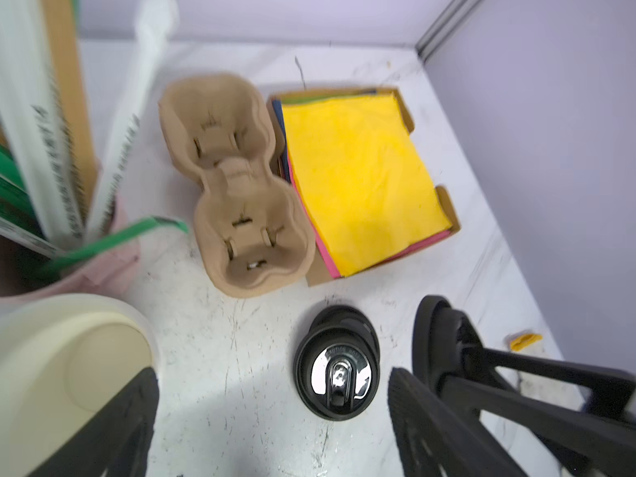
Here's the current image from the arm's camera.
To line the gripper up with the shallow brown cardboard tray @ [319, 276], it needs to move 4.3 cm to the right.
Centering the tool tip on the lid @ [338, 355] calls for a sideways translation of 5.9 cm to the right.
